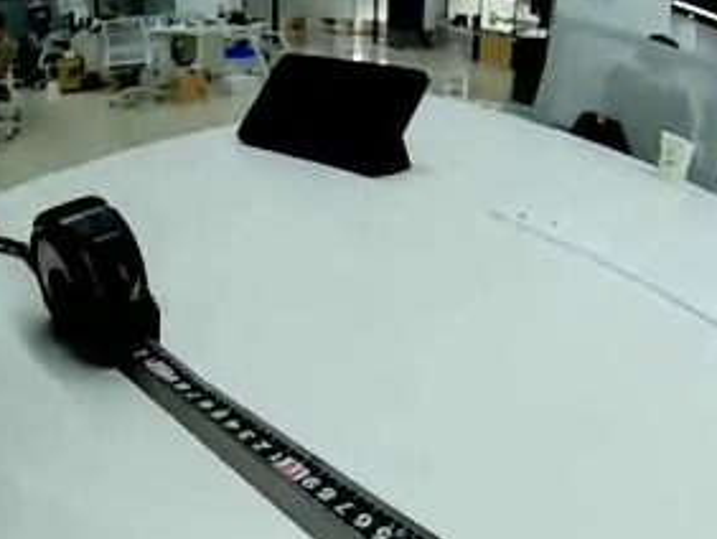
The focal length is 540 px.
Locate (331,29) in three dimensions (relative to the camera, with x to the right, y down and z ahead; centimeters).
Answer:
(-16.9, -259.9, 542.2)

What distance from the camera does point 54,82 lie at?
4.505m

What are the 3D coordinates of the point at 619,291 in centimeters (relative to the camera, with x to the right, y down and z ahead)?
(22.7, 1.0, 42.9)

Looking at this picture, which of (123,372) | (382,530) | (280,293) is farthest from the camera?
(280,293)

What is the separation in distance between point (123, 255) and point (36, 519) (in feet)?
0.483

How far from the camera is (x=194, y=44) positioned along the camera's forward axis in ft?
14.405

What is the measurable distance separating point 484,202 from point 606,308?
0.656ft

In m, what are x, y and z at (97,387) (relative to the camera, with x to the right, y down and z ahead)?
(-0.141, 0.063, 0.263)

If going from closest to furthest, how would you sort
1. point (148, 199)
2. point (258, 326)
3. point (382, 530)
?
1. point (382, 530)
2. point (258, 326)
3. point (148, 199)

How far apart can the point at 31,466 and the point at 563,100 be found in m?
1.253

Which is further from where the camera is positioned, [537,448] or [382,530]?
[537,448]

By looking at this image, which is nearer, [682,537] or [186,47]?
[682,537]

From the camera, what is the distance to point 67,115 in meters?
3.779

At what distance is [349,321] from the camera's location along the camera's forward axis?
33.9 cm

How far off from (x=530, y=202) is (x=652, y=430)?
0.345 metres

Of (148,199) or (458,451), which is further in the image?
(148,199)

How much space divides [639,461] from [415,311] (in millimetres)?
173

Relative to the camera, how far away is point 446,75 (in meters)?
4.941

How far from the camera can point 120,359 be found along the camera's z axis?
28.0 centimetres

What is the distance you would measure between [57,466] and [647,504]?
0.297m

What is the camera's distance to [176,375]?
0.886 ft

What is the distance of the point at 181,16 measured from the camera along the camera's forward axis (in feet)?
16.440

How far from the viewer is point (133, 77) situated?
443.9cm
